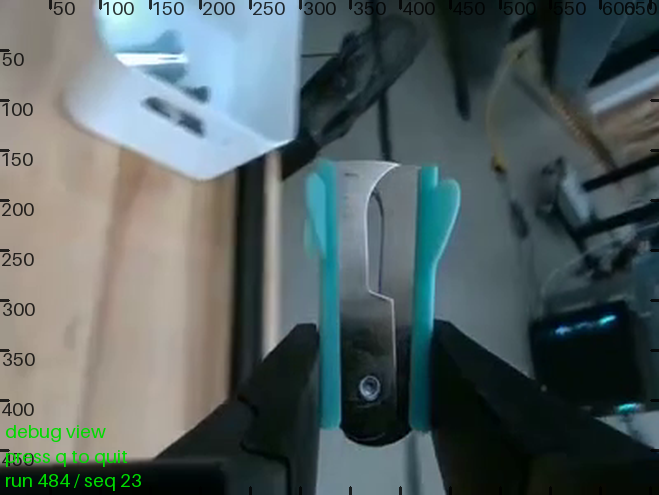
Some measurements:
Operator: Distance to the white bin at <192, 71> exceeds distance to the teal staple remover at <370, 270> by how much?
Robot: 33.2 centimeters
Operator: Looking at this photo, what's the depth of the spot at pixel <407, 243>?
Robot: 10.6 centimeters
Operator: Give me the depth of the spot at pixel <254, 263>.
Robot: 41.1 centimeters
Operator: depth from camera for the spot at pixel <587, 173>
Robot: 421.4 centimeters
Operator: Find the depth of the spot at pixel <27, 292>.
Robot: 29.7 centimeters
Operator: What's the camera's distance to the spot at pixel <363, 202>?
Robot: 10.8 centimeters
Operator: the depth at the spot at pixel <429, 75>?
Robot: 289.8 centimeters
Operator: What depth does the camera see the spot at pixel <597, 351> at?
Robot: 249.8 centimeters
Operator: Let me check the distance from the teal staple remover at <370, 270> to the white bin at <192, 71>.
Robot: 38.3 centimeters
